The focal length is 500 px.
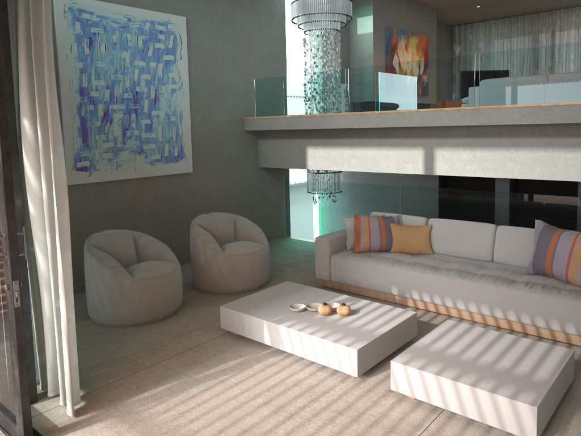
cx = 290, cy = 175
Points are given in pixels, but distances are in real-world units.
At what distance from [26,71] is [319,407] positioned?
2.84 meters

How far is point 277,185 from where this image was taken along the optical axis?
320 inches

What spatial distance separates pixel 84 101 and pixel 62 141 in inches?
105

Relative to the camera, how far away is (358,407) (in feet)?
10.6

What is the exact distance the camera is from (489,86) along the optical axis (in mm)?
5324

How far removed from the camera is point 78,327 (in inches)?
184

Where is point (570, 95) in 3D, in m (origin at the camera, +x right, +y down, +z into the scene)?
(2.70, -0.78, 4.83)

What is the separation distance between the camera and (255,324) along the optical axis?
4.14 meters

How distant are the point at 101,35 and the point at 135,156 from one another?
4.74 feet

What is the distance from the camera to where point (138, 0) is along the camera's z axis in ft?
20.0

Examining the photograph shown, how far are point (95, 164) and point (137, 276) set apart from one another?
5.57 feet

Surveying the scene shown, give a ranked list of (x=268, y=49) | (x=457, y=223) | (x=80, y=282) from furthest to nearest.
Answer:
(x=268, y=49), (x=80, y=282), (x=457, y=223)

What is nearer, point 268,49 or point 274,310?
point 274,310

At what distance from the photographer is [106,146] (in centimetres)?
583

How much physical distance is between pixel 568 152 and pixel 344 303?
2774 millimetres

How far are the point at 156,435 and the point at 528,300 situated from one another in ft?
10.0

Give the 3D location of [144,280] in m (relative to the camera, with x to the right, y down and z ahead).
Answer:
(-1.36, 0.97, 4.66)

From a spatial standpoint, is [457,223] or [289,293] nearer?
[289,293]

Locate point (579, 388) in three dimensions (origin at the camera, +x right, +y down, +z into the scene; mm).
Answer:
(1951, 1431, 3384)

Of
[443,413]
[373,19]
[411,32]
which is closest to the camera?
[443,413]

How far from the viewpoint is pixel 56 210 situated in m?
3.06

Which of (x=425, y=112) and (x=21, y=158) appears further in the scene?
(x=425, y=112)

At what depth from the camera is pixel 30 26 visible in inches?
126
